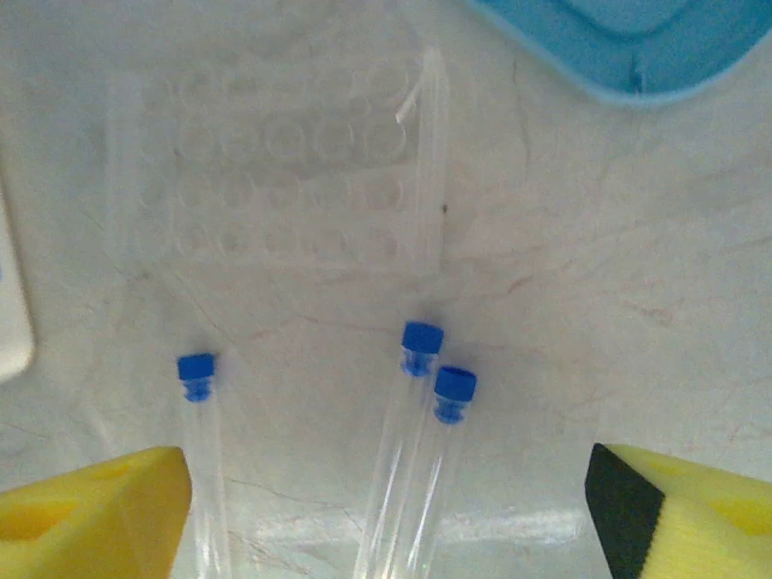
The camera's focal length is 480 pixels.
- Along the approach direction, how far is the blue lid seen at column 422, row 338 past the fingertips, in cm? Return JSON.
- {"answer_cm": 9.0}
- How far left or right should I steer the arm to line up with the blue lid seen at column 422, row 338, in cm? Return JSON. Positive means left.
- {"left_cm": -1.5}
